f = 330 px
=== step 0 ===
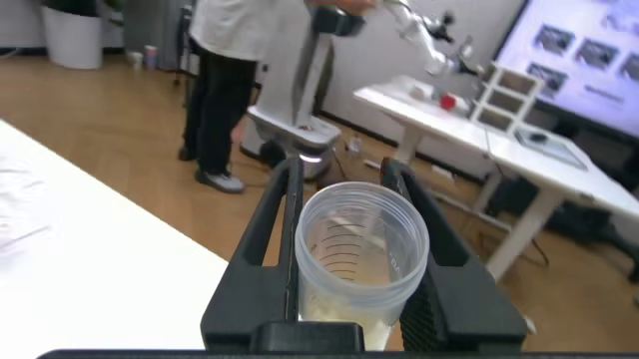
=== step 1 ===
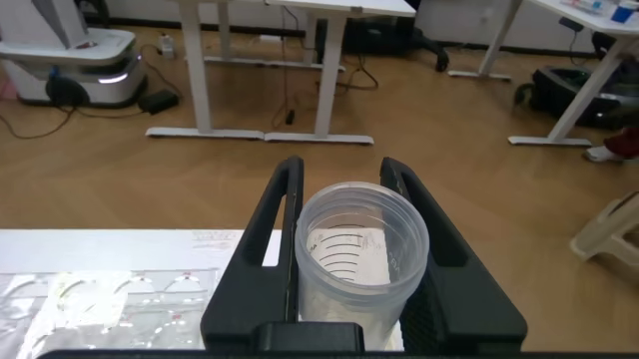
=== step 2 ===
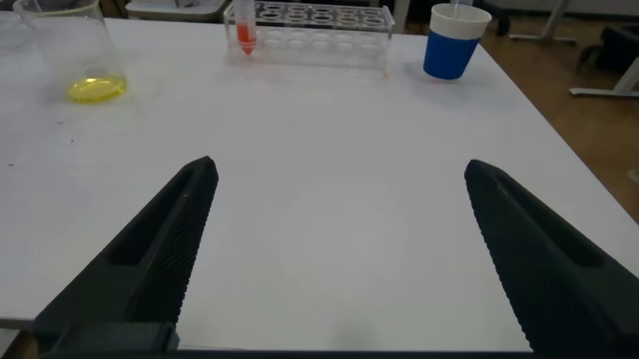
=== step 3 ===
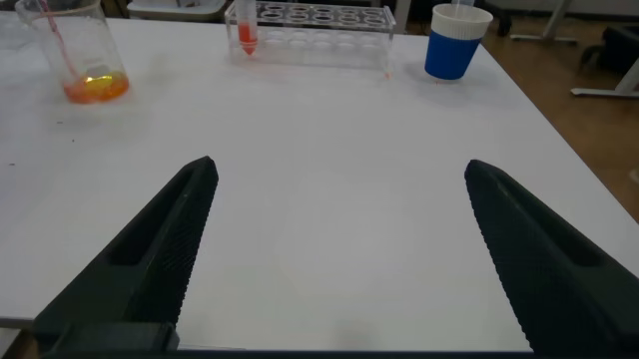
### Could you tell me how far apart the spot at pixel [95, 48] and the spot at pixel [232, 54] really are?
0.6 ft

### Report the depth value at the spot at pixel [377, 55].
1.7 ft

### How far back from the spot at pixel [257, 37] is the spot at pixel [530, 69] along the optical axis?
5.8 ft

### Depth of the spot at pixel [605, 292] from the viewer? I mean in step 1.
4.0 ft

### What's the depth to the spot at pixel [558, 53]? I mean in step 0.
7.0 ft

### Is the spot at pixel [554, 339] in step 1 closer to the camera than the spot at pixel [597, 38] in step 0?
yes

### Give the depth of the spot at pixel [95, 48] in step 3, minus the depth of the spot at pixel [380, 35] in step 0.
-8.2 ft

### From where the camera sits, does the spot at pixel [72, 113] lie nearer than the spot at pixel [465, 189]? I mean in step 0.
yes

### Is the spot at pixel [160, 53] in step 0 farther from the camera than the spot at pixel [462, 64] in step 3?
yes

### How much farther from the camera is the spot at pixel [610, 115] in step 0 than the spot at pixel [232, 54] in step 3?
5.3 ft

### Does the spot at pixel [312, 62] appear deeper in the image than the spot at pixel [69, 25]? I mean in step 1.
yes

